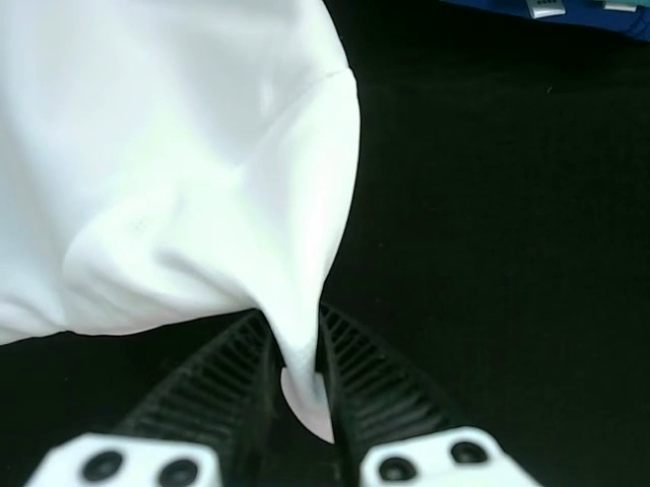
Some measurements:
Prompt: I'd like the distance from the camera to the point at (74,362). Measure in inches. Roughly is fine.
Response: 8

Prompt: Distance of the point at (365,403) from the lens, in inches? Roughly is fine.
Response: 4

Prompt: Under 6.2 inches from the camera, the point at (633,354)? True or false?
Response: False.

